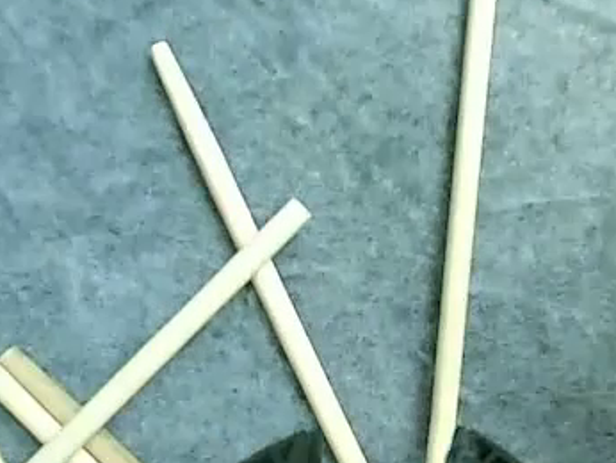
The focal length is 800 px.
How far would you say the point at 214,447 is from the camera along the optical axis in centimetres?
17.8

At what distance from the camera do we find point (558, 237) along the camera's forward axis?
0.18 m

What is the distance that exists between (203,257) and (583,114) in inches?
3.52

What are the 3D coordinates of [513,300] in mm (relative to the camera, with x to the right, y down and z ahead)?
(46, 15, 176)

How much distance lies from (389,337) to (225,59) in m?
0.07

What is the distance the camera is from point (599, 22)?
177 mm

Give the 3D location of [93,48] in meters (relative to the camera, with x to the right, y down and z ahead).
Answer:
(-0.045, -0.038, 0.179)

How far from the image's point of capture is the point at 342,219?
17.7cm

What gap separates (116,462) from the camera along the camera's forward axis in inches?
6.88

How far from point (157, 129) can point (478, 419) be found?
9.5cm

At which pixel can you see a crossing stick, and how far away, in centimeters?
(244, 234), 17.4 centimeters

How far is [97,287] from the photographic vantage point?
0.586 ft

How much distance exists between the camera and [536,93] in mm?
177

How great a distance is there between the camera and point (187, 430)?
178 mm

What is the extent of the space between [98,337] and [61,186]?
0.110ft
